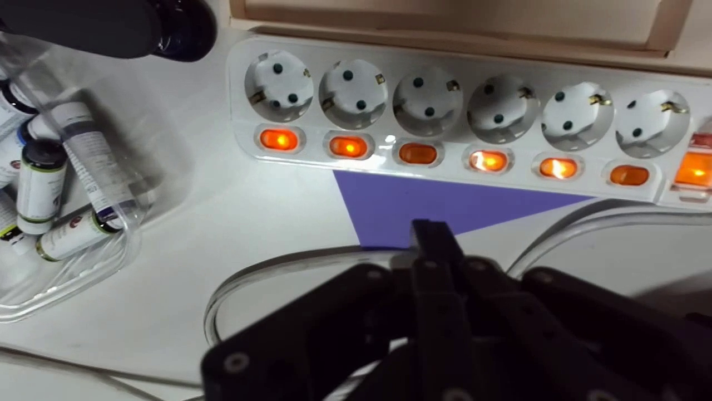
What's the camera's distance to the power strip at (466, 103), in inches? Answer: 9.1
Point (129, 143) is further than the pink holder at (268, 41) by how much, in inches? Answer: Not found.
